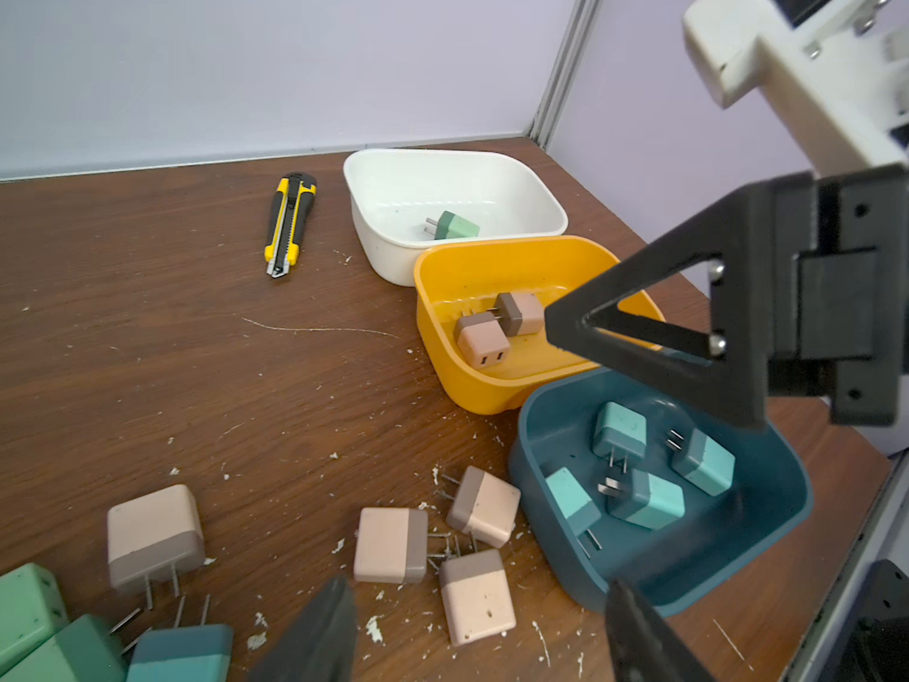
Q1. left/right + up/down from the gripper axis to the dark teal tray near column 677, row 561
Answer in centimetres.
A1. Move 16.3 centimetres right and 19.4 centimetres down.

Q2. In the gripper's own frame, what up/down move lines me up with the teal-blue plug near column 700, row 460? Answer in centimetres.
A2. The gripper should go 15.3 centimetres down.

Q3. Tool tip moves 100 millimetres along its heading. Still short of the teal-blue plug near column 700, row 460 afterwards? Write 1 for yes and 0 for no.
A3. 1

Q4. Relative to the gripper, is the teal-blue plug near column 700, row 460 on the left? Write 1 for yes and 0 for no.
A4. 0

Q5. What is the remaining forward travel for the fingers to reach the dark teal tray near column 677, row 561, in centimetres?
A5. About 15.6 centimetres, forward only.

